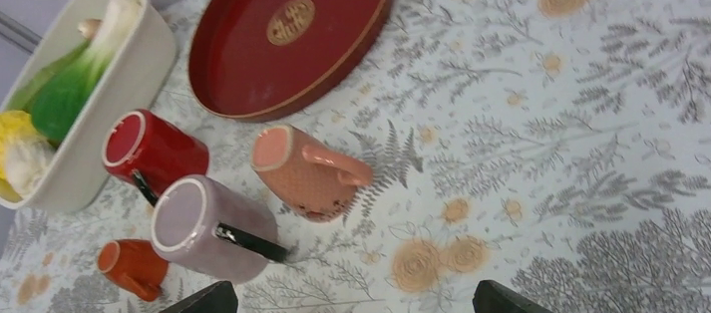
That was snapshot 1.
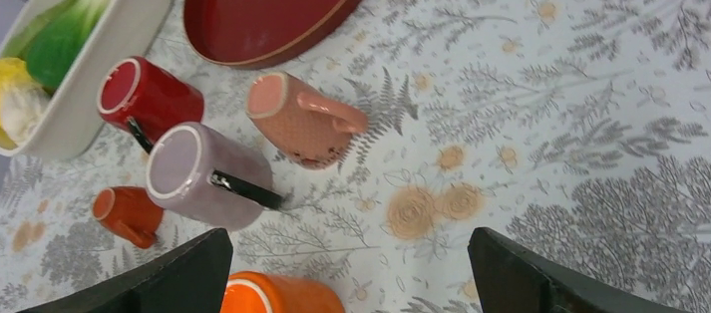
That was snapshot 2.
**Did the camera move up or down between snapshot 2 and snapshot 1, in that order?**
up

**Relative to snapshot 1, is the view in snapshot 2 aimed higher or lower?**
lower

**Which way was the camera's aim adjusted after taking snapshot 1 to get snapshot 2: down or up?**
down

